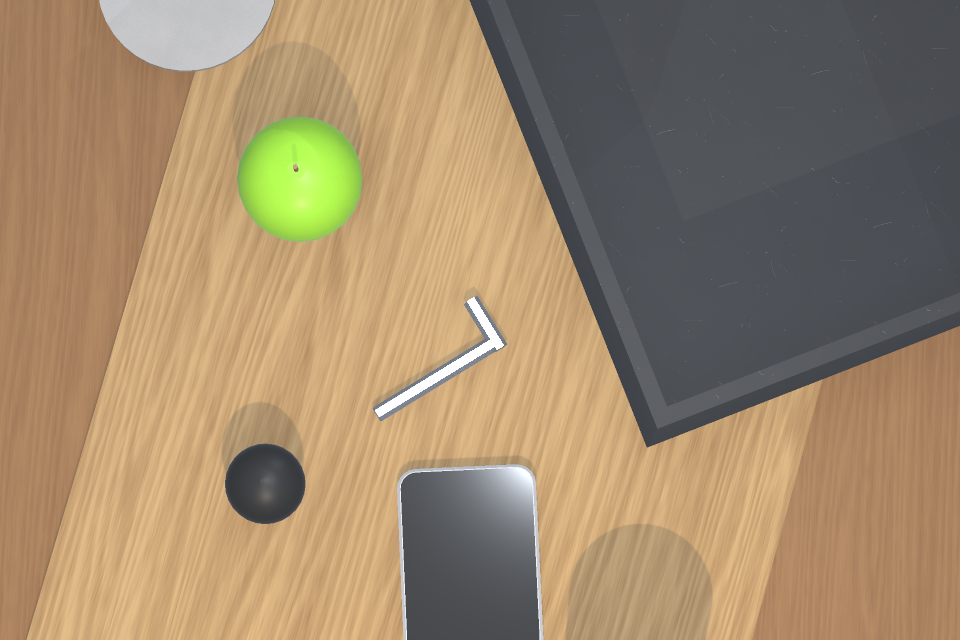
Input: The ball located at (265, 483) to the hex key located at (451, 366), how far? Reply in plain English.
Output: As the crow flies, the ball located at (265, 483) to the hex key located at (451, 366) is 0.4 feet.
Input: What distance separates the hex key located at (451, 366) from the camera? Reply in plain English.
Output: The hex key located at (451, 366) appears at a camera distance of 5.8 feet.
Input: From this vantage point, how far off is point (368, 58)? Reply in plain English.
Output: The camera is separated from point (368, 58) by 5.8 feet.
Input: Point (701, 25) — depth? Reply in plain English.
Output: Point (701, 25) is at a depth of 5.8 feet.
